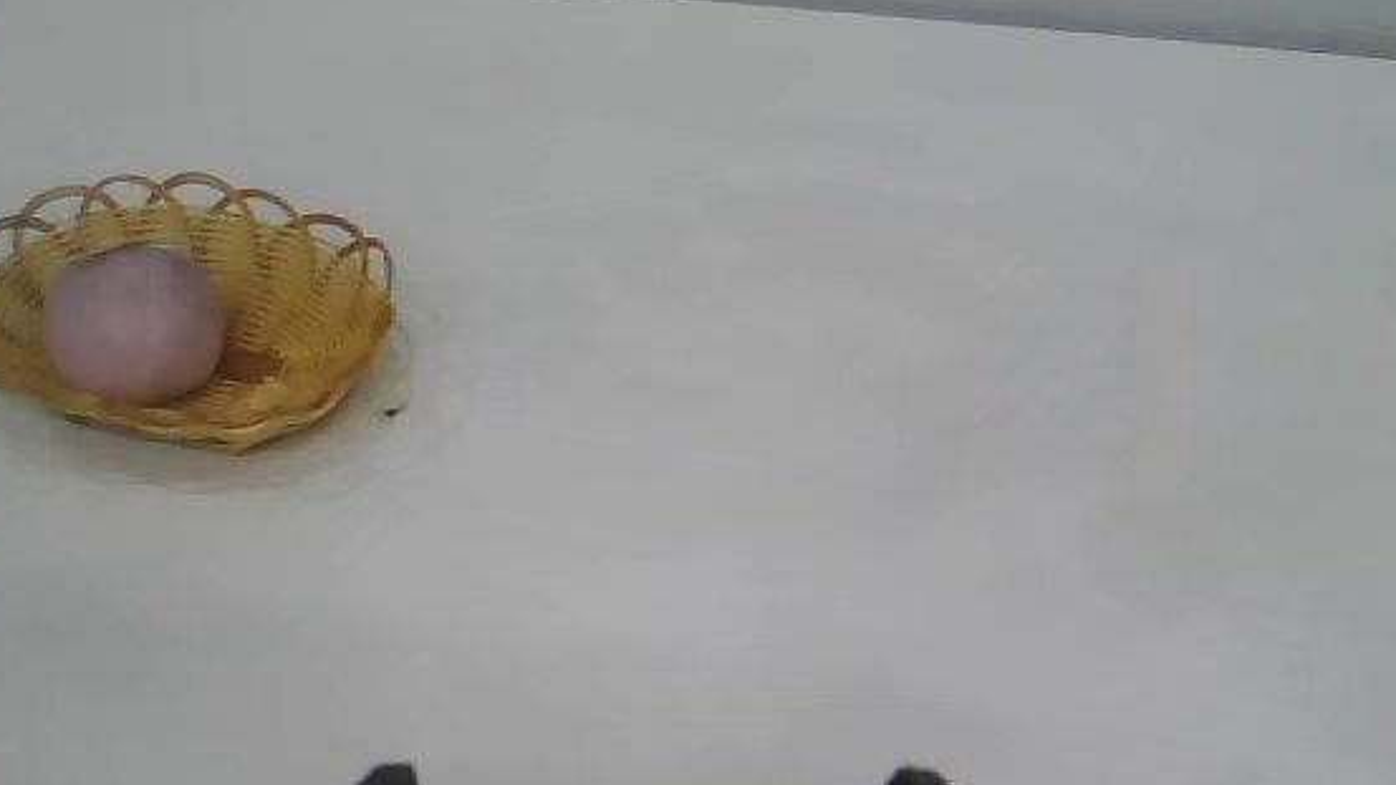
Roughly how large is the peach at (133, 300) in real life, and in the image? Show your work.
True span ≈ 5.5 cm
Opposite edges: (133, 246), (133, 400)
Span in the image = 400 - 246 = 154 px
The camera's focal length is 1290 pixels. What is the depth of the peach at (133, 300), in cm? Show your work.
Distance = focal length × true span / span in the image = 1290 × 5.5 / 154 = 46.1 cm
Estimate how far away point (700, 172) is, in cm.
57.4
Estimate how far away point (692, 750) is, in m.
0.376
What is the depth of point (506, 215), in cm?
55.5
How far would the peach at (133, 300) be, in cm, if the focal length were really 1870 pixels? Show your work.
Distance = focal length × true span / span in the image = 1870 × 5.5 / 154 = 66.8 cm
